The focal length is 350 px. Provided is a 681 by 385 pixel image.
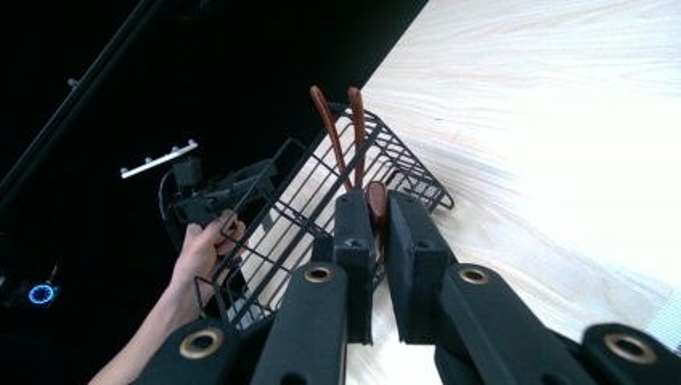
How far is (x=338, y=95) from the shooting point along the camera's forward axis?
118.3cm

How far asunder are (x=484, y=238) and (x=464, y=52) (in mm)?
285

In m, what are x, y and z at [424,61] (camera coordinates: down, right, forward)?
(-0.198, 0.128, 0.527)

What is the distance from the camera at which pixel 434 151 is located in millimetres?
407

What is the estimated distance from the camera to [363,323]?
7.7 centimetres

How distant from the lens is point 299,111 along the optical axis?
1.155m

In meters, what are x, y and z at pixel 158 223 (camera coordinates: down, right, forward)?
(0.100, -0.578, 1.105)

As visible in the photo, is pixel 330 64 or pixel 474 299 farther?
pixel 330 64

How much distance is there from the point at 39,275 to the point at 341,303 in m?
1.304

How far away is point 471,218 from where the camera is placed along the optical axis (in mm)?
325

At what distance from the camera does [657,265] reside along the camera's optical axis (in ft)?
0.704

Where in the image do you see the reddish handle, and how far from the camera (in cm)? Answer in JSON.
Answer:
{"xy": [376, 201], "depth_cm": 10.7}

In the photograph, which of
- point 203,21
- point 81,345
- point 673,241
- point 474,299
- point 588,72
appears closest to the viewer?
point 474,299

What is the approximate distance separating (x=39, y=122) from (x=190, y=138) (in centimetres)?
34.9

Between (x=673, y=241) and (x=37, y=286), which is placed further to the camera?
(x=37, y=286)

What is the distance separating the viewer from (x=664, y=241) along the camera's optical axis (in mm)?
219

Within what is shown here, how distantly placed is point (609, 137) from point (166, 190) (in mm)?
453

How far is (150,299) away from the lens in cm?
118.9
